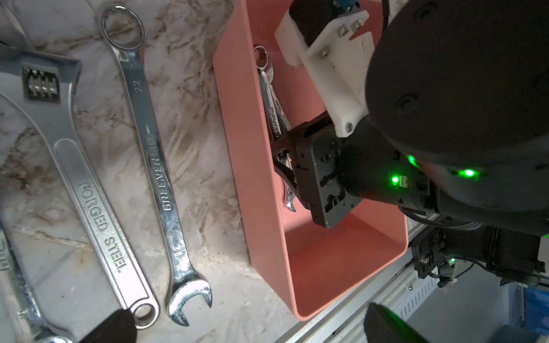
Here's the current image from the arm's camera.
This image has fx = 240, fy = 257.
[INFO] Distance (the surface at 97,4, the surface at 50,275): 195 mm
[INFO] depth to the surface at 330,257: 268 mm
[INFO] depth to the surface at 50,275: 159 mm
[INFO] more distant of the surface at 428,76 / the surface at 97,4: the surface at 97,4
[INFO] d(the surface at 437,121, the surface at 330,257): 224 mm
